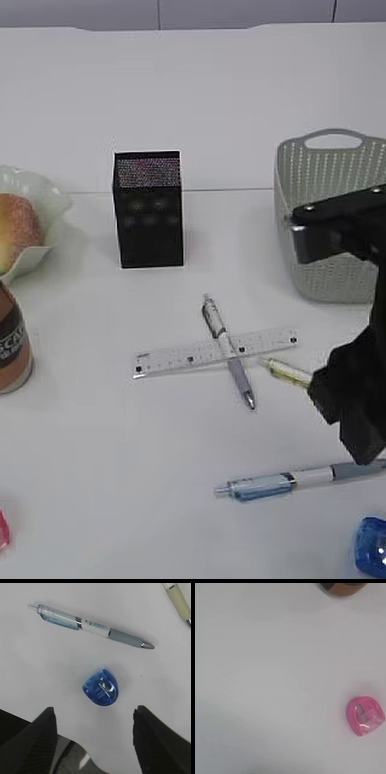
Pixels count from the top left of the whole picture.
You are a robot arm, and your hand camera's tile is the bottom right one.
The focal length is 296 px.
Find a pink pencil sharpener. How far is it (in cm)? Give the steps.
Position in the image: (365, 716)
Edges: (355, 697), (372, 731)
Size in the image = sqrt((372 - 355)**2 + (731 - 697)**2) = 38 px
Real size ~ 4.1 cm
Distance from the camera = focal length * real size / size in the image = 296 * 4.1 / 38 = 31.9 cm
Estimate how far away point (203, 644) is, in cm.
28.1
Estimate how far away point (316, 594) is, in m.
0.312
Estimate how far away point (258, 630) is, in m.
0.295
